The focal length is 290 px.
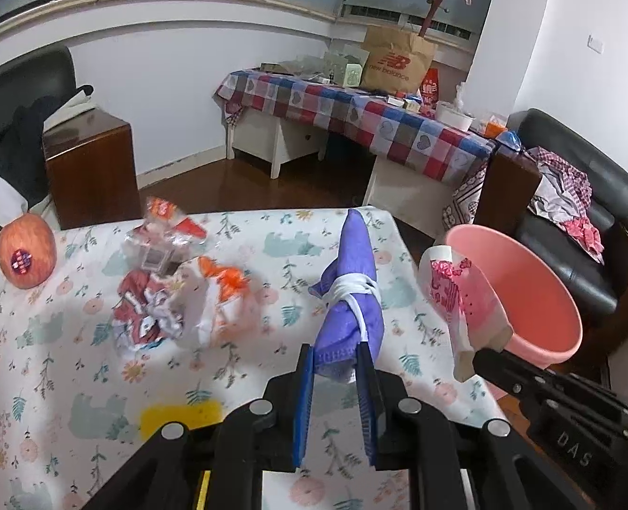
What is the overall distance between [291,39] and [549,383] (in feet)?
6.441

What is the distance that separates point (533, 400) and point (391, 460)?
10.0 cm

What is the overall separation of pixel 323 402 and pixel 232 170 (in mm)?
1511

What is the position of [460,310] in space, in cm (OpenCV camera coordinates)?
(9.0, 3.3, 16.1)

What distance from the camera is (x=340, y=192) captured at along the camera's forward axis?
1.494 m

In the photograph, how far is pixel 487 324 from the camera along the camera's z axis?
155 mm

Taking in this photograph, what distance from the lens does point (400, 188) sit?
1.153 meters

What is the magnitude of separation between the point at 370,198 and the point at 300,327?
1100 mm

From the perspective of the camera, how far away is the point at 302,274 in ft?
0.969

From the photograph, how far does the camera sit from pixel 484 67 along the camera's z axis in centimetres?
108.2

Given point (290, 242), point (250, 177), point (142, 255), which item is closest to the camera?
point (142, 255)

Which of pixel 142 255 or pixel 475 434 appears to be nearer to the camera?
pixel 475 434

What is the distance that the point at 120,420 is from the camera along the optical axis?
5.95 inches

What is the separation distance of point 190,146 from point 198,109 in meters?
0.207

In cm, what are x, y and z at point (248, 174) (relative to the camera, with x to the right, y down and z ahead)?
(-35.5, -43.7, 150.5)

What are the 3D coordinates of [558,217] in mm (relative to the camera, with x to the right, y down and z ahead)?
(981, -179, 870)

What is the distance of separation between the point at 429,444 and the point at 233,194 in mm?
1391

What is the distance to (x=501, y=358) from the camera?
139 millimetres

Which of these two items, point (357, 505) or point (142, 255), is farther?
point (142, 255)

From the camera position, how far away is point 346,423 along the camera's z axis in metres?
0.184

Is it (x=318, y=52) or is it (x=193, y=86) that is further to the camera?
(x=318, y=52)

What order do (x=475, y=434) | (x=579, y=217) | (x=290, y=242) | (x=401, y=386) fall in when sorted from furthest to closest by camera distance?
(x=579, y=217) → (x=290, y=242) → (x=401, y=386) → (x=475, y=434)

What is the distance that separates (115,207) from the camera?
478 mm
